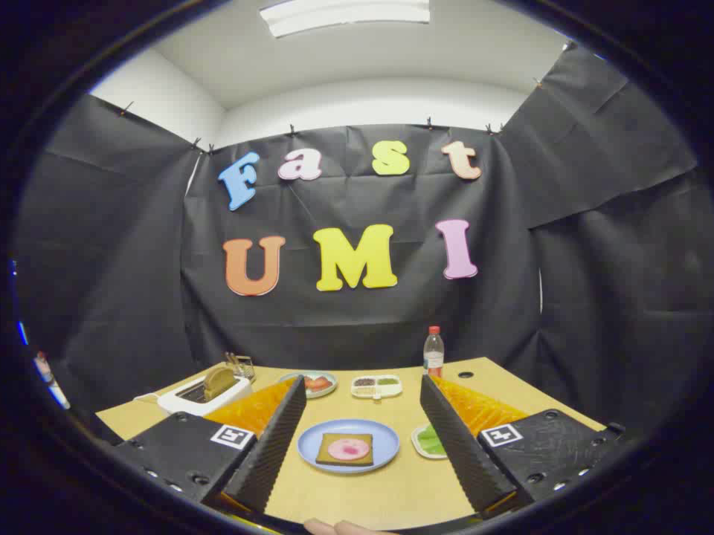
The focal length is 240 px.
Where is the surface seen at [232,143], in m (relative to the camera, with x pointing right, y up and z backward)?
(-0.832, 0.939, -1.202)

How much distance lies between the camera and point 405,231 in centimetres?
105.5

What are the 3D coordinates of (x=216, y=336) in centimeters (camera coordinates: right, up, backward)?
(-69.9, -38.1, -98.9)

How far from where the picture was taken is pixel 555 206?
2.375ft

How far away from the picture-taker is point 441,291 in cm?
99.9

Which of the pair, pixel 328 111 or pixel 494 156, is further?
pixel 328 111

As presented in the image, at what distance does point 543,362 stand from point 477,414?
1146 mm

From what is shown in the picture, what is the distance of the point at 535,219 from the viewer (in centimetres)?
86.5

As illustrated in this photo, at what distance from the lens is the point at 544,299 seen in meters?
0.832

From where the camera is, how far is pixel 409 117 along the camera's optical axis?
1132 mm

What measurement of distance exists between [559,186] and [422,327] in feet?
3.136

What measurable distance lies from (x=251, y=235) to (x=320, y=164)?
538 millimetres

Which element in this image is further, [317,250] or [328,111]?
[328,111]

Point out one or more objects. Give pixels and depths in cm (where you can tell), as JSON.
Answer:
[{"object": "bread", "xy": [344, 449], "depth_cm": 32.1}, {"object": "worktop", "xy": [364, 494]}, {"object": "leafy greens", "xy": [431, 441], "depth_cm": 34.6}]

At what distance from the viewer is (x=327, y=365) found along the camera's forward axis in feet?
3.184

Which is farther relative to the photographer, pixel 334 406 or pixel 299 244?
pixel 299 244

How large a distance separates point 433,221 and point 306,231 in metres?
0.587

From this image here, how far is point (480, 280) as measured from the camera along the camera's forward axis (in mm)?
988
